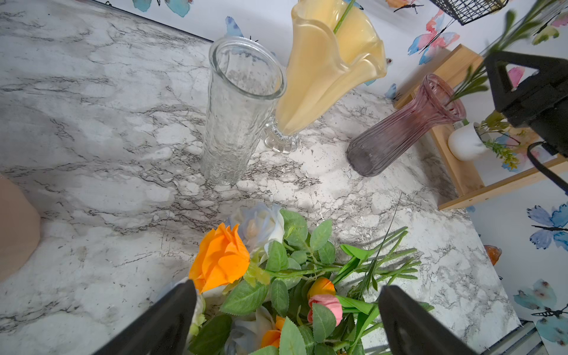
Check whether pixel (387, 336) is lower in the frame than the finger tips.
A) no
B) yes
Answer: B
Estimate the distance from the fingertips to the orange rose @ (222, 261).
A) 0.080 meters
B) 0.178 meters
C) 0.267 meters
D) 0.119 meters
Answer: D
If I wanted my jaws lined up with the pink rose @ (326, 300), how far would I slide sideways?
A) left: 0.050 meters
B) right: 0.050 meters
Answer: B
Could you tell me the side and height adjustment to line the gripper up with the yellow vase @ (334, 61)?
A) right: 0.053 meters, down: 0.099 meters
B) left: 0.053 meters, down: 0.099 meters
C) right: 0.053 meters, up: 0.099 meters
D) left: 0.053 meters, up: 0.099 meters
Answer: C
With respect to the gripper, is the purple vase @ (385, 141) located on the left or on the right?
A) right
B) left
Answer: A
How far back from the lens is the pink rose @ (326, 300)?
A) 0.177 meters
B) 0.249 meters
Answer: B
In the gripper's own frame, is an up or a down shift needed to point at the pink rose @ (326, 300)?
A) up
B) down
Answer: B
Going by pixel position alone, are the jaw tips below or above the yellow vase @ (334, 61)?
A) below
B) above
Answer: A
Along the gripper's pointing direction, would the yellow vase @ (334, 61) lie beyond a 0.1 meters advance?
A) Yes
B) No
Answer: A
